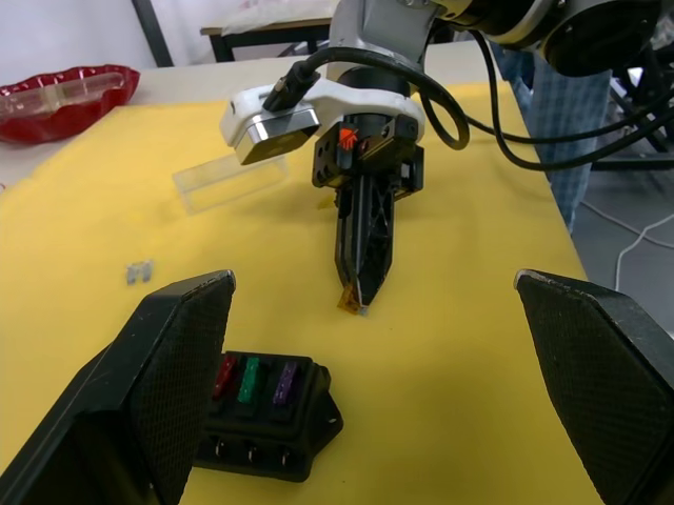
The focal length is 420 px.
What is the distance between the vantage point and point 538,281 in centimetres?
9.3

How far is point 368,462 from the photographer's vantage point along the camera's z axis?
17.0 cm

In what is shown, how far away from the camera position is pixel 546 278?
0.299 ft

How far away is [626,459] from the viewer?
0.065 metres

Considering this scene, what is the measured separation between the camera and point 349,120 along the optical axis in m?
0.236

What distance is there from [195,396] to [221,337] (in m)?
0.018

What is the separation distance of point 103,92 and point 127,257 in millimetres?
418

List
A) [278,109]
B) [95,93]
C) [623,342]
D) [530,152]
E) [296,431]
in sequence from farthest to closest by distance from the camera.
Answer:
[95,93] → [530,152] → [278,109] → [296,431] → [623,342]

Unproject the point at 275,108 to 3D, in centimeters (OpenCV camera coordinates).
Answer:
(-3.3, -7.3, 21.0)

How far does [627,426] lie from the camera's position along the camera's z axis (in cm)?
6.4

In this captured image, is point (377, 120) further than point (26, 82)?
No

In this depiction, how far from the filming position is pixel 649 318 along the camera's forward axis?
6.9 centimetres

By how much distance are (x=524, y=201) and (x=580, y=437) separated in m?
0.245

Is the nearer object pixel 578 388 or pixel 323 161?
pixel 578 388

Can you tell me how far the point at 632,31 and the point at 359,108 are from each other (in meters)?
0.180

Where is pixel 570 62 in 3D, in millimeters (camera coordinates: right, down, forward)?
(155, -130, 283)

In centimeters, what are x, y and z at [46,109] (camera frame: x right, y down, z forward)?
(-40.1, -19.5, 55.9)

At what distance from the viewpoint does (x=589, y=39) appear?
0.864 ft

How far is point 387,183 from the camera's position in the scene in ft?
0.793

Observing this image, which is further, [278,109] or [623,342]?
[278,109]

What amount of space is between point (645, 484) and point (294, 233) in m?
0.253

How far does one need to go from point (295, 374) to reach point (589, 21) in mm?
270

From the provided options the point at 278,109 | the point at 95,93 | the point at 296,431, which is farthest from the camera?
the point at 95,93
